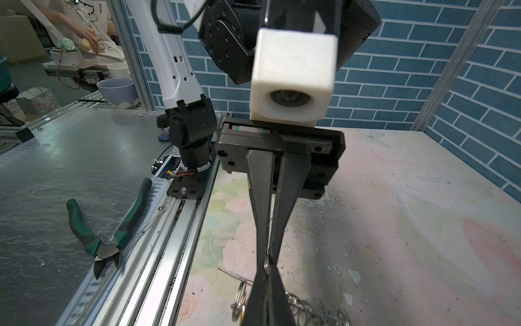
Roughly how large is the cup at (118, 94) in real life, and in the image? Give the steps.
True size: about 11.6 cm
Opposite edges: (114, 78), (122, 108)
Size in pixels = sqrt((122 - 114)^2 + (108 - 78)^2) = 31 px
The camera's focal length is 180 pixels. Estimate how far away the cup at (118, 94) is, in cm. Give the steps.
Distance from the camera = focal length * true size / size in pixels = 180 * 11.6 / 31 = 67.4 cm
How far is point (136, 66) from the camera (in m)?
0.587
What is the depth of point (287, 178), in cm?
11.8
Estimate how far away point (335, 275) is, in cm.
28.0
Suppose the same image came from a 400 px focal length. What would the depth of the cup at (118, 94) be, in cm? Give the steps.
Distance from the camera = focal length * true size / size in pixels = 400 * 11.6 / 31 = 149.7 cm
